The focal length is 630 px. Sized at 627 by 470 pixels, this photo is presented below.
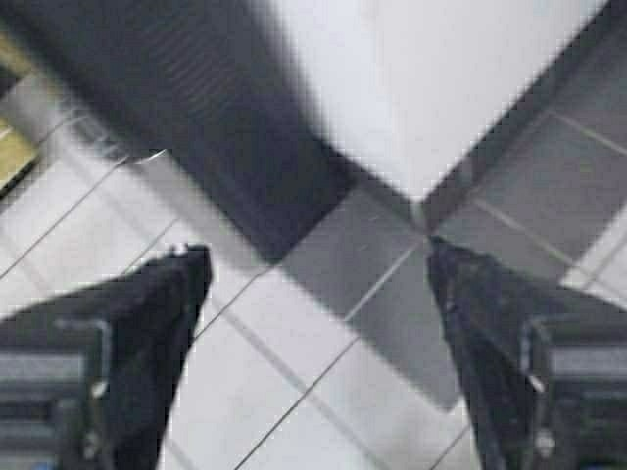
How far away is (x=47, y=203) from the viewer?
167.4cm

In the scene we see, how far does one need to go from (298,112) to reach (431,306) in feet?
1.55

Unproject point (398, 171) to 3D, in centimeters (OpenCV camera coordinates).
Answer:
(9.9, -8.6, 109.5)

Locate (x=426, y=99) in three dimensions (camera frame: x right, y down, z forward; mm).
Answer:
(130, -186, 960)

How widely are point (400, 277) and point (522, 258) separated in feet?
0.82

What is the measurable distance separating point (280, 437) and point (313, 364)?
15.3 centimetres

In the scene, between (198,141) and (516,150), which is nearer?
(198,141)

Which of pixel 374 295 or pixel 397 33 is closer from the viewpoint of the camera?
pixel 397 33

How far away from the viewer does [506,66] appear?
1.10 meters

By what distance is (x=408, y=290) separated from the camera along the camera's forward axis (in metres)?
1.30

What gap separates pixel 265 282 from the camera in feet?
4.62

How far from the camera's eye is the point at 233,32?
90.2 cm

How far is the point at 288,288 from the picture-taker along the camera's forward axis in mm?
1387

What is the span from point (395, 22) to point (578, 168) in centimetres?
70.4

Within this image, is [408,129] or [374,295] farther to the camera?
[374,295]

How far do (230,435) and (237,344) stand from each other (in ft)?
0.62

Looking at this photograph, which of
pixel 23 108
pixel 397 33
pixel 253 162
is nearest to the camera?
pixel 397 33

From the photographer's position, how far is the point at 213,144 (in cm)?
101.6

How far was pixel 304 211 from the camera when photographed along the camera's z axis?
1346mm

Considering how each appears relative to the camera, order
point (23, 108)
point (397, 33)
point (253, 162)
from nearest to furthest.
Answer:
point (397, 33) < point (253, 162) < point (23, 108)

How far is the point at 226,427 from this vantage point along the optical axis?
4.197 feet

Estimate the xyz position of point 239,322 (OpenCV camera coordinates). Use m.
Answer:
(-0.220, 0.220, 1.379)

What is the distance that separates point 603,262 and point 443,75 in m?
0.54
